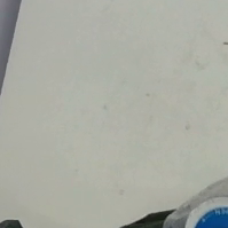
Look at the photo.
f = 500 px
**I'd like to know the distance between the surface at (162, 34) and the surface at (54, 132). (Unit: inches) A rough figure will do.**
9 inches

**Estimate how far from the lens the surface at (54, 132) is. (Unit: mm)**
752 millimetres

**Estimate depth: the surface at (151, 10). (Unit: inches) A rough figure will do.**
27 inches

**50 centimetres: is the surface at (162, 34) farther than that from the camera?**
Yep

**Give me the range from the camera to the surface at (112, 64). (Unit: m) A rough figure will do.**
0.70 metres

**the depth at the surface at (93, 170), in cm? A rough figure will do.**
69 centimetres

